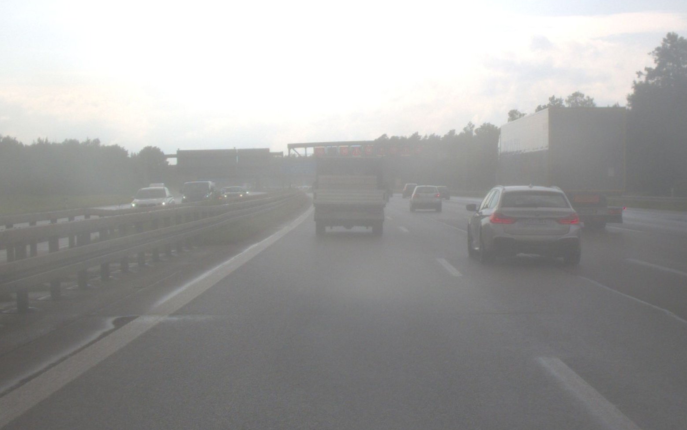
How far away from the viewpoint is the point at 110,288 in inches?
855

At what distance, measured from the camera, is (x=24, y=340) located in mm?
14713

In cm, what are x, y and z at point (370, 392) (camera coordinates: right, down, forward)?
(20, 129, 1106)

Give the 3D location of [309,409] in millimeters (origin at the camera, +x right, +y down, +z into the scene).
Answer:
(-232, 1301, 10211)

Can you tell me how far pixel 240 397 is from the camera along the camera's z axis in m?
10.8

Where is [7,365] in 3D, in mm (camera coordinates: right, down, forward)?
(-2809, 1248, 12718)

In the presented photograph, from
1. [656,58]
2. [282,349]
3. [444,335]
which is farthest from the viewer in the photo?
[656,58]

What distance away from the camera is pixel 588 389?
11282 mm

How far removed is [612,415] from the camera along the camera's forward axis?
9.86 meters

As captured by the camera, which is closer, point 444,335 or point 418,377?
point 418,377

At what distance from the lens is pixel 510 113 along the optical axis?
48.1 meters

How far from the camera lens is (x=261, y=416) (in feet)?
32.4

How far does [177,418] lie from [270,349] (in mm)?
4267

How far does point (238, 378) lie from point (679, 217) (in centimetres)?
3763

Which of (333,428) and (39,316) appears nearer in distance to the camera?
(333,428)

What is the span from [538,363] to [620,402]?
7.46 feet

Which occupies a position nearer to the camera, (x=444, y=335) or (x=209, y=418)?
(x=209, y=418)

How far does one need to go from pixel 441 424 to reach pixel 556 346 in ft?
15.2

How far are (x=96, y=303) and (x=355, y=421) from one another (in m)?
9.63

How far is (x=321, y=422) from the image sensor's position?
379 inches

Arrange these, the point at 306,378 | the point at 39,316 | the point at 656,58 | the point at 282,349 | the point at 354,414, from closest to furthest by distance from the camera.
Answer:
1. the point at 354,414
2. the point at 306,378
3. the point at 282,349
4. the point at 39,316
5. the point at 656,58

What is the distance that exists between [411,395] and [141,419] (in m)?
2.04

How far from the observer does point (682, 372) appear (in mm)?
12369
